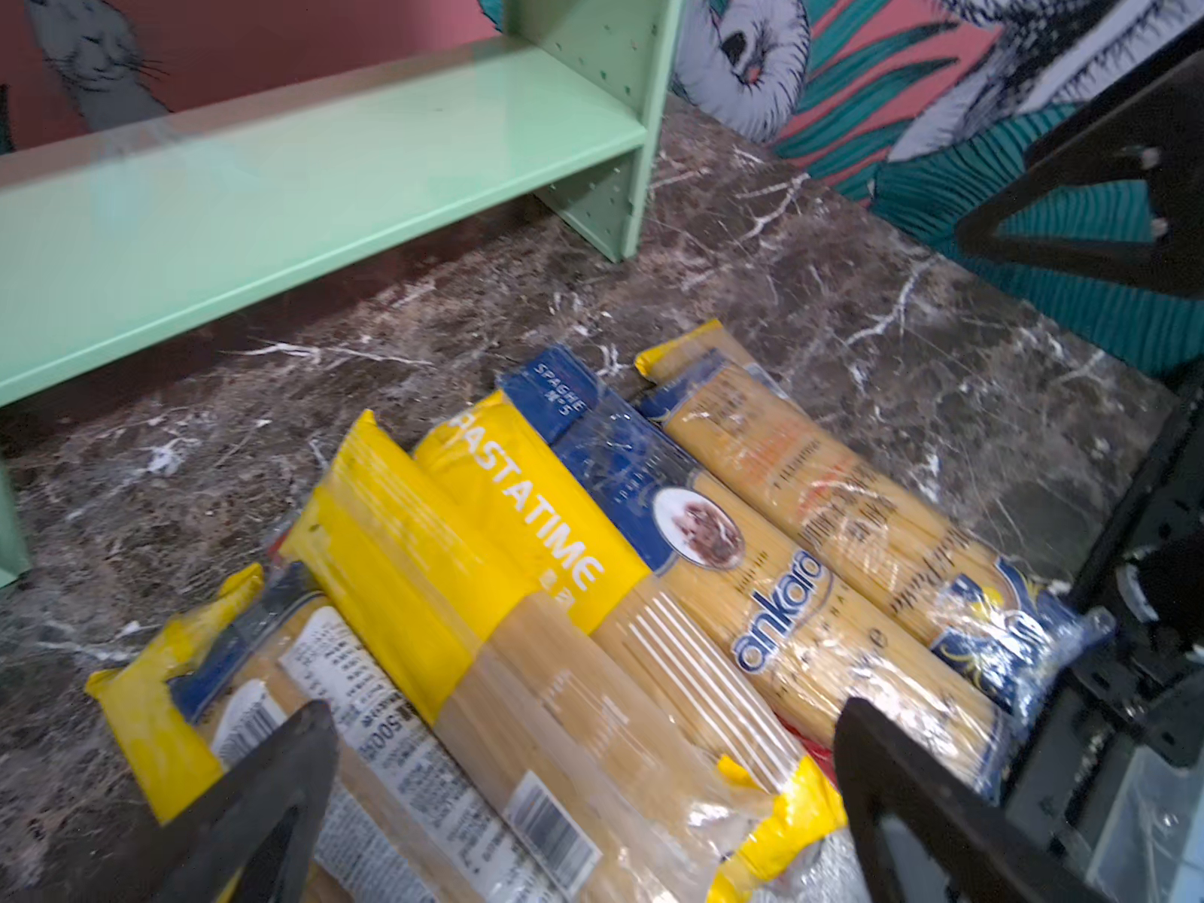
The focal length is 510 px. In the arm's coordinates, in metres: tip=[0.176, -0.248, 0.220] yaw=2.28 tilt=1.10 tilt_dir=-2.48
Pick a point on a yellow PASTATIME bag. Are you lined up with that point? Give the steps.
Yellow PASTATIME bag: at (608, 795)
Spot straight below the gripper: (549, 786)
Error right in the picture ≈ 0.022 m
Error up in the picture ≈ -0.003 m
Picture right, in the arm's axes = (cos(yaw), sin(yaw)) = (cos(2.28), sin(2.28)) = (-0.651, 0.759)
Picture up, in the arm's axes = (-sin(yaw), cos(yaw)) = (-0.759, -0.651)
Move = error right × picture right + error up × picture up = 0.022 × (-0.651, 0.759) + (-0.003) × (-0.759, -0.651) = (-0.012, 0.019) m
Goal = tip + move = (0.176, -0.248) + (-0.012, 0.019) = (0.164, -0.229) m
Length of the move = √((-0.012)² + 0.019²) = 0.022 m
Lined up (within 0.02 m)? 0.022 ≥ 0.02, so no
